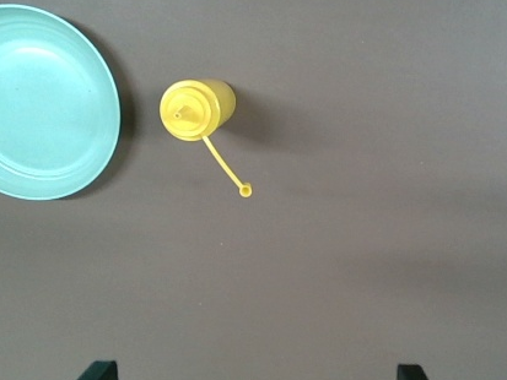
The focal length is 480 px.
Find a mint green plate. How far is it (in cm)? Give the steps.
Location: (23, 95)
Edge pixels: (23, 6), (23, 197)
Apparent size = 197 - 6 = 191 px
Real size ≈ 19.7 cm
Distance = focal length * real size / apparent size = 480 * 19.7 / 191 = 49.5 cm
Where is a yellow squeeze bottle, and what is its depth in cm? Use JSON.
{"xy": [195, 107], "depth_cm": 36.4}
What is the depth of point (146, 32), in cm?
48.8
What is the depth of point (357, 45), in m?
0.487
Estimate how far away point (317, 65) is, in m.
0.493
